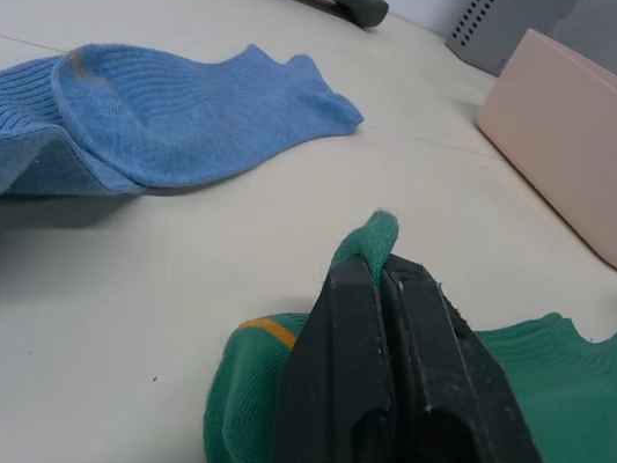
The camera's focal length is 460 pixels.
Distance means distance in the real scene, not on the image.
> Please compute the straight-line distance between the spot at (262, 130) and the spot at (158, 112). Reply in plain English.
I get 5.9 cm.
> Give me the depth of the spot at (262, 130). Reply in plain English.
Its depth is about 25.2 cm.
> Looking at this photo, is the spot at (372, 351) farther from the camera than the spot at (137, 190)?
No.
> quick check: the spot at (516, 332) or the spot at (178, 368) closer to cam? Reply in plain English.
I'd say the spot at (178, 368).
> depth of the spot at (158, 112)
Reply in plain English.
The spot at (158, 112) sits about 21.2 cm away.
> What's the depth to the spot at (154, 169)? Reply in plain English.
Roughly 18.2 cm from the viewpoint.
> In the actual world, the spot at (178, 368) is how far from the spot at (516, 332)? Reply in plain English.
That's roughly 14.5 cm.
